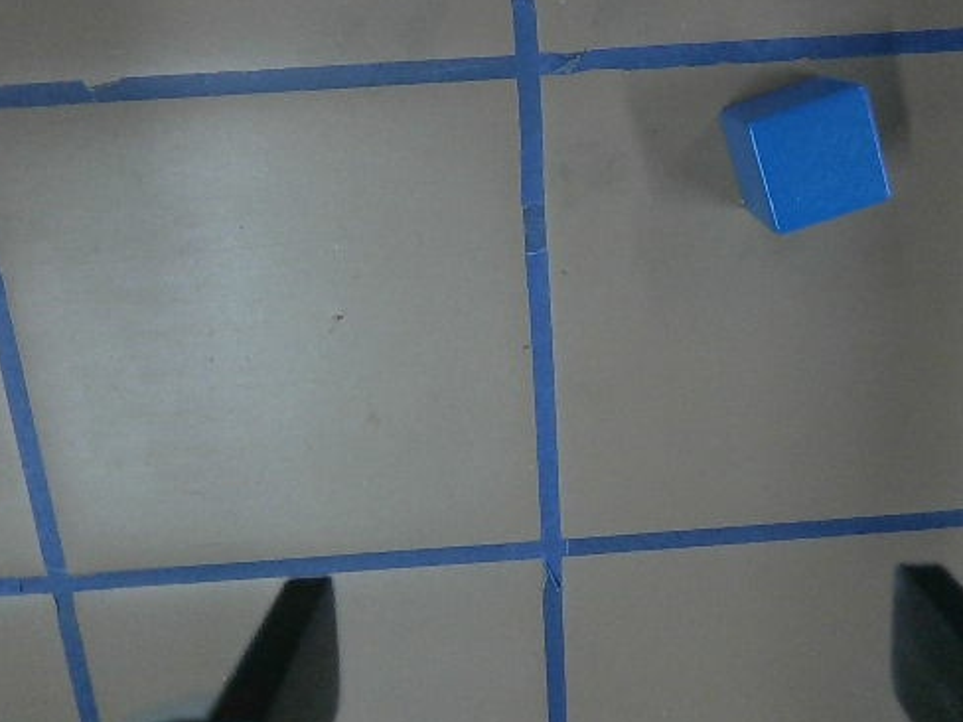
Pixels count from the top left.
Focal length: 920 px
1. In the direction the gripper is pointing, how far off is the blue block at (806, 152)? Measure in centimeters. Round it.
21 cm
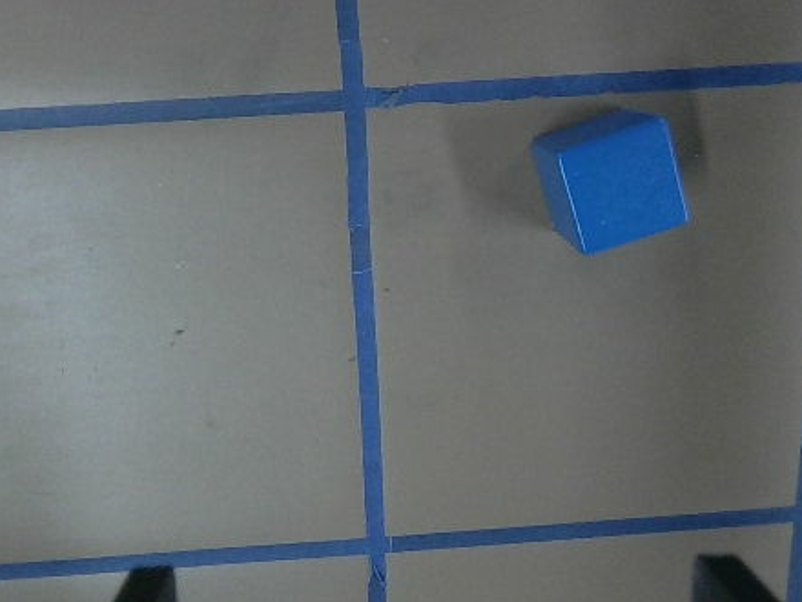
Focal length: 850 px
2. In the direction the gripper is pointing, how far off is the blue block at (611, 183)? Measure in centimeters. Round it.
21 cm
